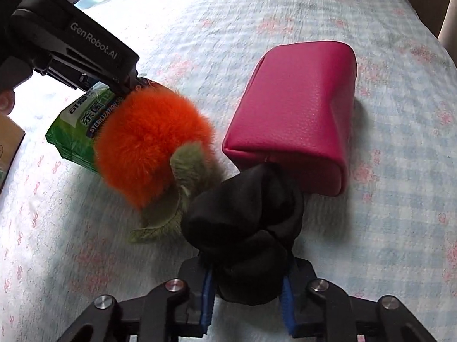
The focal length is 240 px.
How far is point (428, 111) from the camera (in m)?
0.149
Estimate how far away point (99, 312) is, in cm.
6.1
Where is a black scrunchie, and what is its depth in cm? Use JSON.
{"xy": [244, 225], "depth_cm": 8.7}
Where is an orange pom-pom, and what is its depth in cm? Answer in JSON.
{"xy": [135, 145], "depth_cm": 11.4}
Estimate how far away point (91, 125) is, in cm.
13.4
